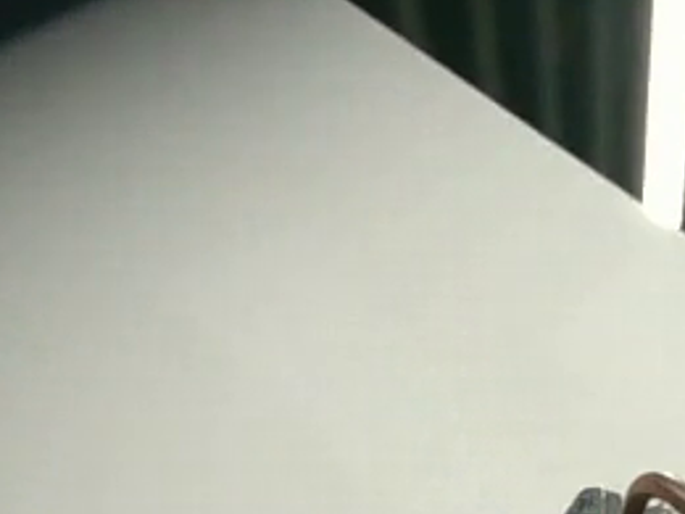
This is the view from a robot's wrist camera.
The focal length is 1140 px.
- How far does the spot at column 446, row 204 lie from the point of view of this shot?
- about 132 centimeters
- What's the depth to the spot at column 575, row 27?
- about 286 centimeters
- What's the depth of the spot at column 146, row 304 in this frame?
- about 132 centimeters
